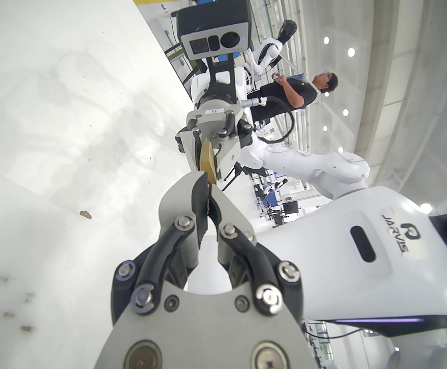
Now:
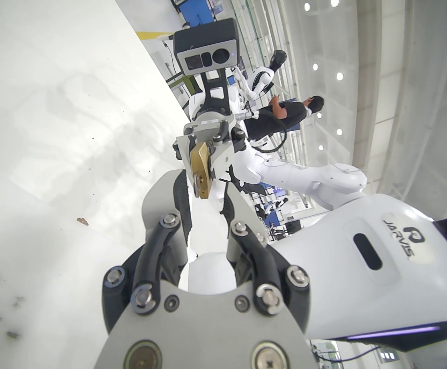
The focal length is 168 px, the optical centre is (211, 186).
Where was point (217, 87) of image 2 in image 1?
[223, 71]
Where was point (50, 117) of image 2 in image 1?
[44, 105]
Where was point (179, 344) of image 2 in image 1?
on the gripper
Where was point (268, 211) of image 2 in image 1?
[267, 192]
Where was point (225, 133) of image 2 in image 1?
[232, 127]
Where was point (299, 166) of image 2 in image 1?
[303, 153]
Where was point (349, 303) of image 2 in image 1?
[340, 290]
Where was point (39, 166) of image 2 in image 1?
[36, 160]
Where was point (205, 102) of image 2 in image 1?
[210, 87]
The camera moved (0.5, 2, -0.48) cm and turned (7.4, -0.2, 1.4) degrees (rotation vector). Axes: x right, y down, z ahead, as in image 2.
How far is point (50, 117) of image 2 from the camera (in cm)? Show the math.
Same point in image 1: (44, 105)
Lens distortion: too large to triangulate
Estimated depth ≈ 19.1 cm
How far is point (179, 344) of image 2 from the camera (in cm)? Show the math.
Same point in image 1: it moves with the camera, so can't triangulate
Estimated depth ≈ 4.8 cm
